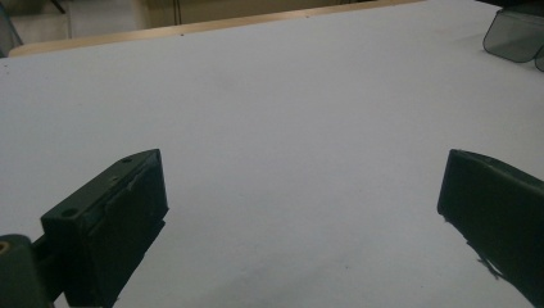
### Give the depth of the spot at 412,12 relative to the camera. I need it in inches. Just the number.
19

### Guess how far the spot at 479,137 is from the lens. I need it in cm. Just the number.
22

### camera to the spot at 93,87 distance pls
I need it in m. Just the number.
0.25

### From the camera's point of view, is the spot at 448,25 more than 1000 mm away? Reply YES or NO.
NO

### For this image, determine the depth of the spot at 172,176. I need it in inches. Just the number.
7

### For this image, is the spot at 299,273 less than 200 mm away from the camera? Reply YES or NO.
YES

